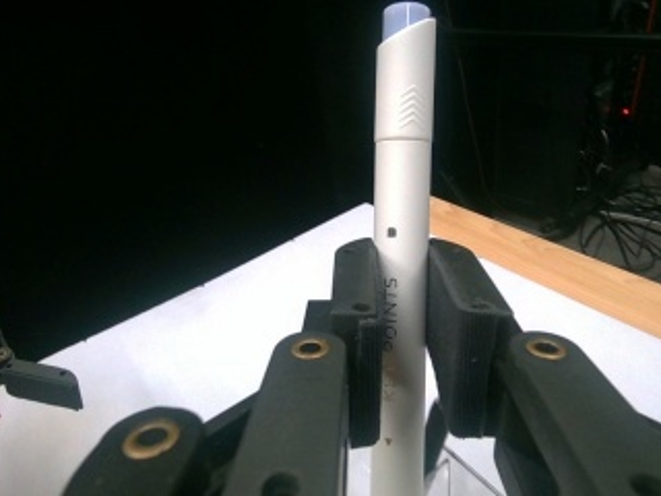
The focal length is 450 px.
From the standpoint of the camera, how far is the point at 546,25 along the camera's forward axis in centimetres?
135.7

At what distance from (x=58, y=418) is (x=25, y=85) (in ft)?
1.87

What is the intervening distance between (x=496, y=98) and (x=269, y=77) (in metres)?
0.83

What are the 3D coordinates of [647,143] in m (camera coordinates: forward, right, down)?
(1.726, 1.269, -0.418)

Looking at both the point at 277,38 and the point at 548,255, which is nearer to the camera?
the point at 548,255

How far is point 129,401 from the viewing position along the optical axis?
1.291ft

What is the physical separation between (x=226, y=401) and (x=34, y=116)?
2.042ft

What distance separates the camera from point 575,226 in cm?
165.5

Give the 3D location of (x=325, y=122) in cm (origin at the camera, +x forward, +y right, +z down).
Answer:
(111.6, -1.1, -31.0)

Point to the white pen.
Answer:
(403, 168)

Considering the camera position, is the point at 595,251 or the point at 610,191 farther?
the point at 610,191

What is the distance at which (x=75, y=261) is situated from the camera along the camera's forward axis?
2.743ft

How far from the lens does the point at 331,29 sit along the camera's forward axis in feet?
3.48

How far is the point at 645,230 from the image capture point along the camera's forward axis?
161.5cm

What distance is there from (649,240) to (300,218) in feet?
4.25

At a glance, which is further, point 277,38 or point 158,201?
point 277,38

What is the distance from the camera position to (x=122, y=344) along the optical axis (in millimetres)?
458

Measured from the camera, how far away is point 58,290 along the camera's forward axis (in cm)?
83.6
